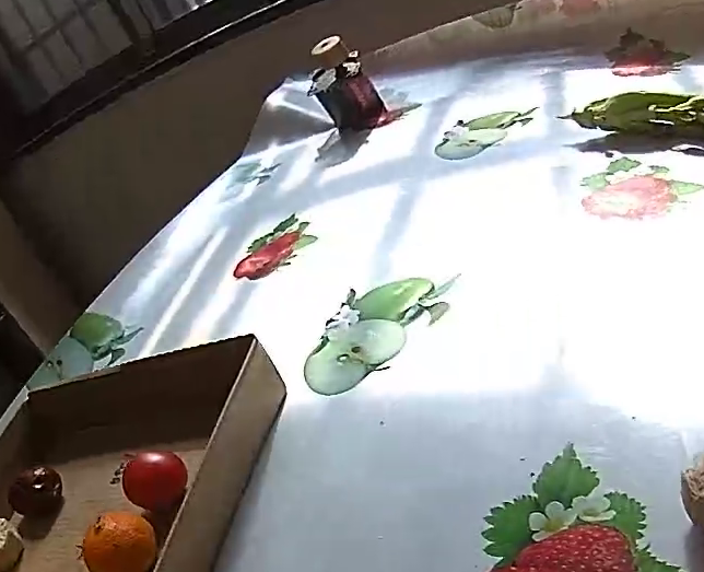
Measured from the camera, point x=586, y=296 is 0.307 metres away.
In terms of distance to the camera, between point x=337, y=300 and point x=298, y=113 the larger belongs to point x=298, y=113.
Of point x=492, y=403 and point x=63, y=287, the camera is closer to point x=492, y=403.
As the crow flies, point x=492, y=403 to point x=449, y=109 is 0.411 metres.
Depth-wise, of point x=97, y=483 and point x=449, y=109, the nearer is point x=97, y=483.
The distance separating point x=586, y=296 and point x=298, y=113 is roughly 0.505 metres.
